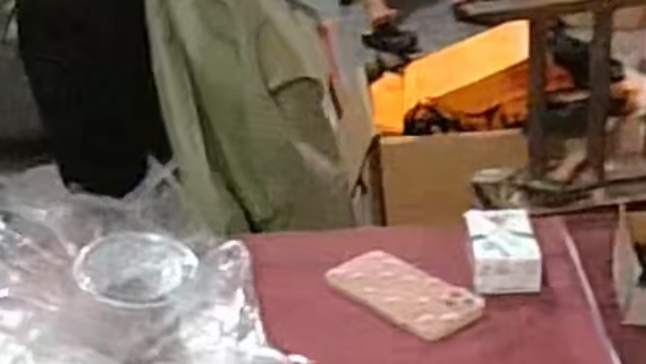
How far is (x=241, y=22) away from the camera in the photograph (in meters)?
1.42

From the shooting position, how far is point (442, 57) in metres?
2.15

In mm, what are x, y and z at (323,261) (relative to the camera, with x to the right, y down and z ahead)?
(0, 91, 1129)

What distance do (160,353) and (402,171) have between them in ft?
3.23

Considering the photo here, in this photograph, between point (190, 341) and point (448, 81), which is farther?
point (448, 81)

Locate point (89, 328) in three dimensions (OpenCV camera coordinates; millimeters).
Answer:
(-219, 137, 909)

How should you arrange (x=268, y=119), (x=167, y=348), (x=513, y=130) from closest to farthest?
(x=167, y=348)
(x=268, y=119)
(x=513, y=130)

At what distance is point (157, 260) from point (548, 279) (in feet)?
1.34

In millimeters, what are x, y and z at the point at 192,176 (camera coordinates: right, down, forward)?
(-204, -9, 1516)

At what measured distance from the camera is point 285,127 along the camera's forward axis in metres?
1.47

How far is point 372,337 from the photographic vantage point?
0.98 meters

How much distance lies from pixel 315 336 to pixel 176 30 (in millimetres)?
666

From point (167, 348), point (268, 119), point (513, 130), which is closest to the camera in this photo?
point (167, 348)

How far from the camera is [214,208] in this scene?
152.8cm

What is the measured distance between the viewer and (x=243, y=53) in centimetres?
144.4

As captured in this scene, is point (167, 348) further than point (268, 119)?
No

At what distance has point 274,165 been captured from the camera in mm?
1484

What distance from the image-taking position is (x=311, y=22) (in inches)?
70.18

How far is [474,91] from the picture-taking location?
2.00m

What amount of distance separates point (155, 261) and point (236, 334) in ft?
0.35

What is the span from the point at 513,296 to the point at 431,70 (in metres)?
1.17

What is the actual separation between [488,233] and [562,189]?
0.62 meters
